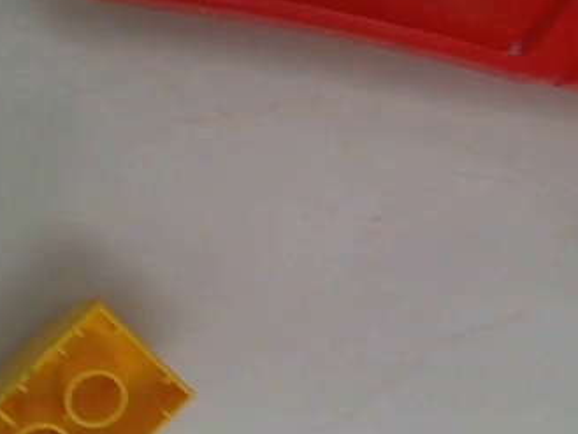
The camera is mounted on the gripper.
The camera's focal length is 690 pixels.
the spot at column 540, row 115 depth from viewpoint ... 8.3 inches
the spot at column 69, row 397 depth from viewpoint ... 5.7 inches
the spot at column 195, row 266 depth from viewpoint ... 6.9 inches
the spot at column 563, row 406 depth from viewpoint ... 8.9 inches
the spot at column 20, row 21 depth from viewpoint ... 6.1 inches
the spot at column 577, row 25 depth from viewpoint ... 6.3 inches
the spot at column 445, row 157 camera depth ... 7.9 inches
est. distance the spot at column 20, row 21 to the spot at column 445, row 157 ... 4.6 inches
